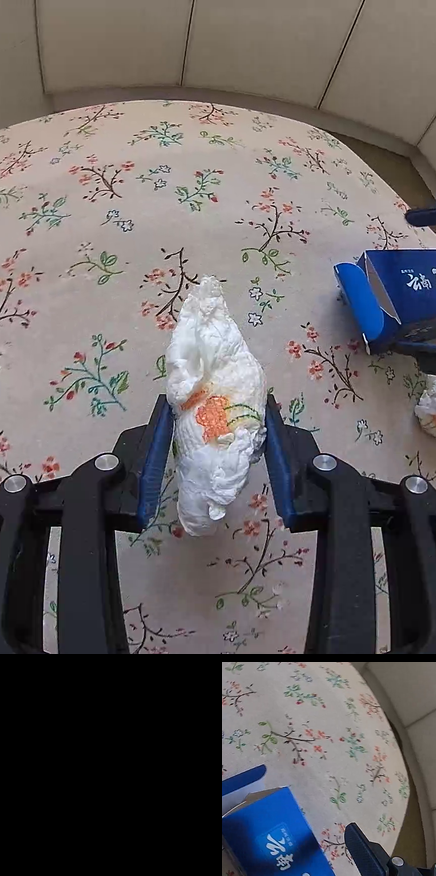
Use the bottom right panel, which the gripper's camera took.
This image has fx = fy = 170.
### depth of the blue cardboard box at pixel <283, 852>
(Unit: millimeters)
100mm

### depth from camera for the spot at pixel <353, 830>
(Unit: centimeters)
10cm

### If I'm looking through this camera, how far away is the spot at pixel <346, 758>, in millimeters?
203mm

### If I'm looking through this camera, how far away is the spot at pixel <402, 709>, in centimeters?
74cm

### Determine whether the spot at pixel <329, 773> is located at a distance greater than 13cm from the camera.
yes

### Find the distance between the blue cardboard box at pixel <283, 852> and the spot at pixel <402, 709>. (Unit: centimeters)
83cm

